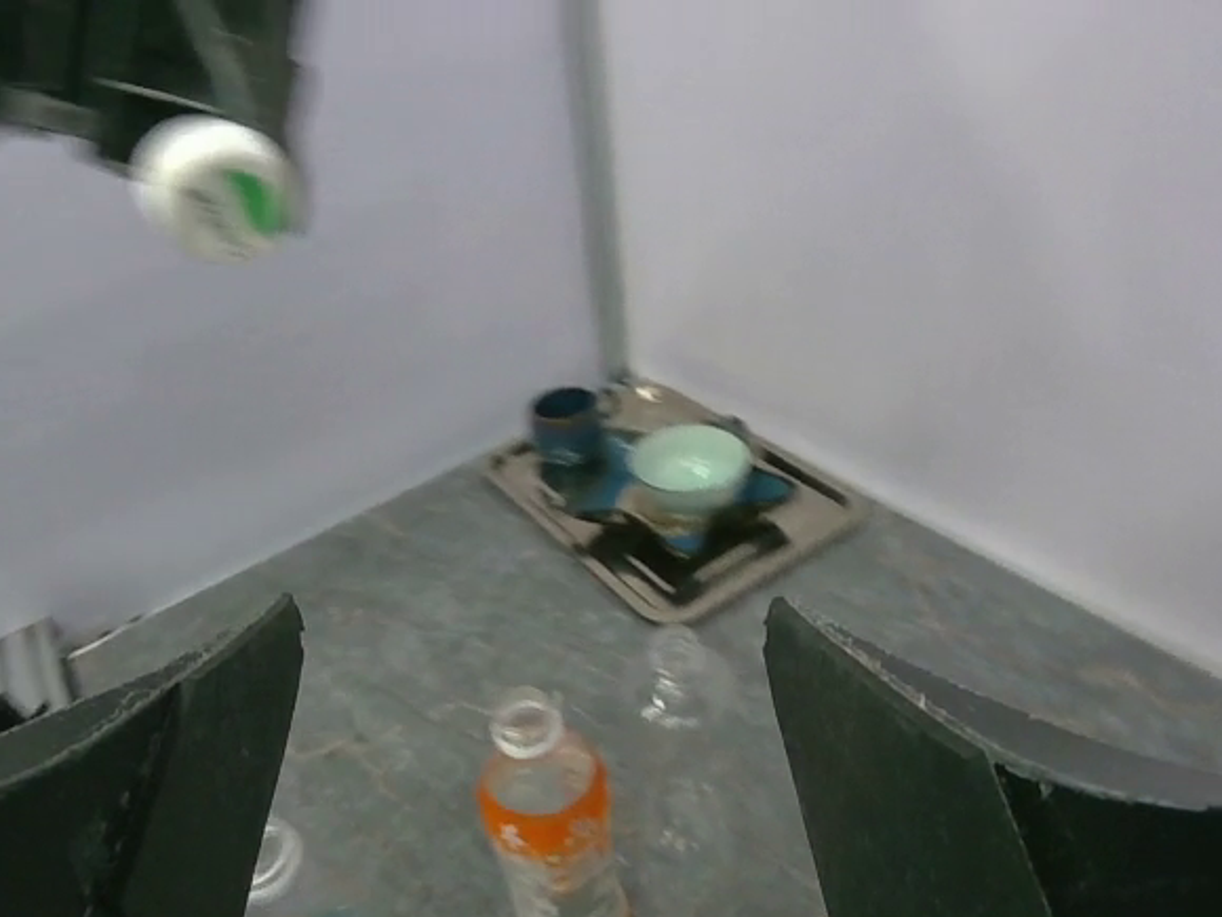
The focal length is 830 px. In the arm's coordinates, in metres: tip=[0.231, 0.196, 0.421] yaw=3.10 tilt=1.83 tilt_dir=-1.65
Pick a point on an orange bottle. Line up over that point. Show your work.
Orange bottle: pixel (544, 785)
Where the gripper would land: below the image
Offset right in the image ≈ -0.021 m
Offset up in the image ≈ 0.125 m
Image right, in the arm's axes = (cos(yaw), sin(yaw)) = (cos(3.10), sin(3.10)) = (-0.999, 0.042)
Image up, in the arm's axes = (-sin(yaw), cos(yaw)) = (-0.042, -0.999)
Move = offset right × image right + offset up × image up = -0.021 × (-0.999, 0.042) + 0.125 × (-0.042, -0.999) = (0.016, -0.126) m
New position = tip + move = (0.231, 0.196) + (0.016, -0.126) = (0.247, 0.070) m
Length of the move = √(0.016² + (-0.126)²) = 0.127 m
Lined up before the move (within 0.02 m)? 0.127 ≥ 0.02, so no
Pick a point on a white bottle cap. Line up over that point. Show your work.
White bottle cap: pixel (213, 180)
Where the gripper would land: below the image
Offset right in the image ≈ -0.067 m
Offset up in the image ≈ 0.092 m
Image right, in the arm's axes = (cos(yaw), sin(yaw)) = (cos(3.10), sin(3.10)) = (-0.999, 0.042)
Image up, in the arm's axes = (-sin(yaw), cos(yaw)) = (-0.042, -0.999)
Move = offset right × image right + offset up × image up = -0.067 × (-0.999, 0.042) + 0.092 × (-0.042, -0.999) = (0.063, -0.095) m
New position = tip + move = (0.231, 0.196) + (0.063, -0.095) = (0.294, 0.101) m
Length of the move = √(0.063² + (-0.095)²) = 0.114 m
Lined up before the move (within 0.02 m)? 0.114 ≥ 0.02, so no
